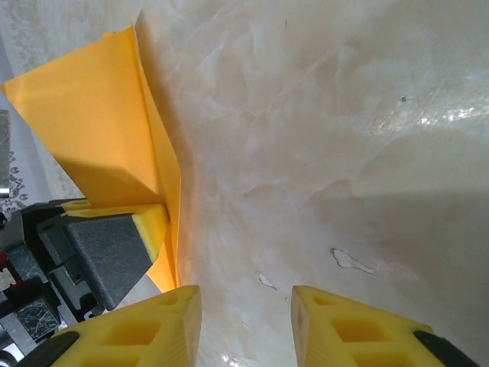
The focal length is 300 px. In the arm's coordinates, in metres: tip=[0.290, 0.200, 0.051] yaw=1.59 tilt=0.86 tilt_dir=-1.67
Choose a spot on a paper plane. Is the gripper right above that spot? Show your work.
Paper plane: at (92, 115)
Going straight down, the gripper lands at: (323, 252)
Gap right in the picture ≈ -0.135 m
Gap up in the picture ≈ 0.044 m
Picture right, in the arm's axes = (cos(yaw), sin(yaw)) = (cos(1.59), sin(1.59)) = (-0.019, 1.000)
Picture up, in the arm's axes = (-sin(yaw), cos(yaw)) = (-1.000, -0.019)
Move = gap right * picture right + gap up * picture up = -0.135 * (-0.019, 1.000) + 0.044 * (-1.000, -0.019) = (-0.041, -0.136) m
New position = tip + move = (0.290, 0.200) + (-0.041, -0.136) = (0.249, 0.064) m
Distance to move = sqrt((-0.041)^2 + (-0.136)^2) = 0.142 m
Lined up (within 0.02 m)? 0.142 >= 0.02, so no
